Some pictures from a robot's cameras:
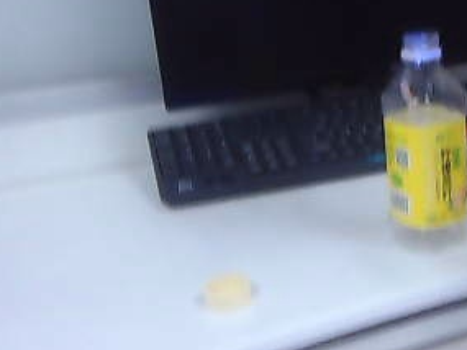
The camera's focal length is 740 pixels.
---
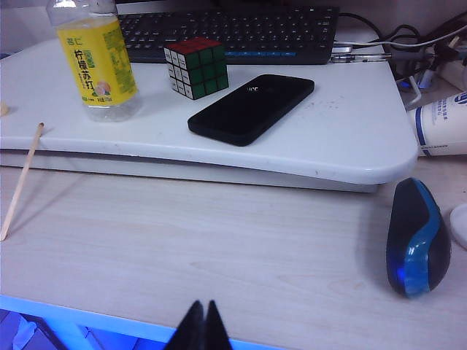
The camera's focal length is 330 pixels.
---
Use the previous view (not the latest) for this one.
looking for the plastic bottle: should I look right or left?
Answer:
right
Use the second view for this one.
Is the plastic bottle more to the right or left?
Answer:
left
